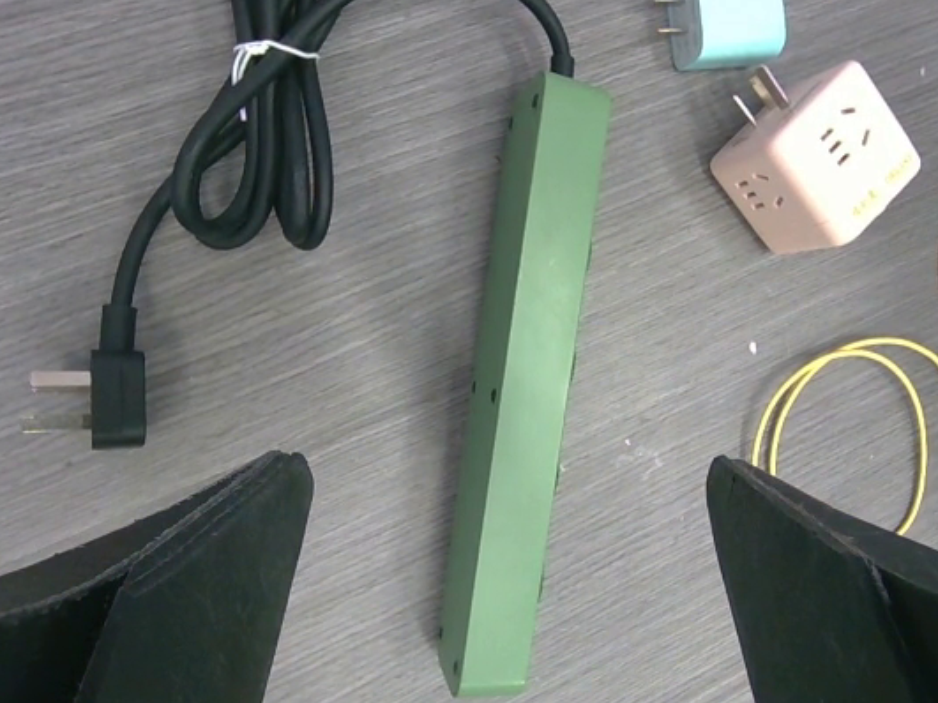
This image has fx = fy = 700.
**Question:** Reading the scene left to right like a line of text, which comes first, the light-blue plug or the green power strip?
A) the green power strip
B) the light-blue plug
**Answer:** A

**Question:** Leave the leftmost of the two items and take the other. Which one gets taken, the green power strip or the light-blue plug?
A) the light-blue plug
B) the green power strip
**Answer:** A

